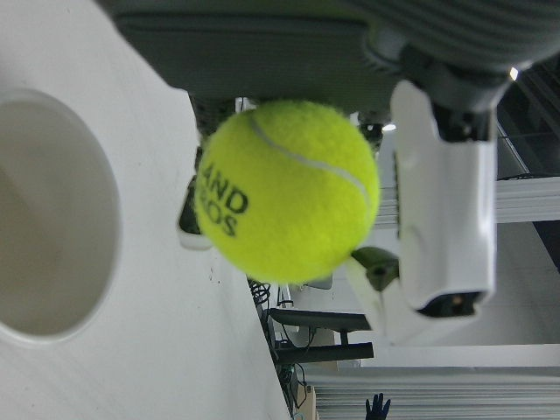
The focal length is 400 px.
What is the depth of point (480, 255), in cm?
7.9
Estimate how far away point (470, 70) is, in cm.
6.7
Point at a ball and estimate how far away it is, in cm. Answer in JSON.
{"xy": [289, 192], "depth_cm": 10.1}
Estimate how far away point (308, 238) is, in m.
0.102
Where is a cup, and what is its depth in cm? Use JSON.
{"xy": [53, 218], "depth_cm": 19.9}
